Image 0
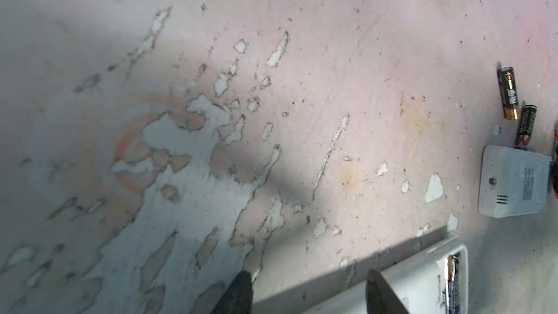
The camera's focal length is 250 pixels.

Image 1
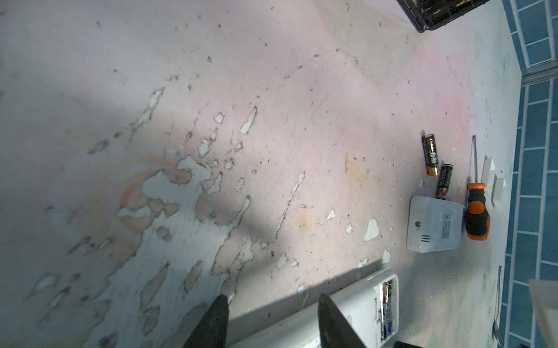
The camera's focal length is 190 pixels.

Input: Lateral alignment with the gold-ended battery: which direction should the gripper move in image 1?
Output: Right.
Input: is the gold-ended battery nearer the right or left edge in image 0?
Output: Right.
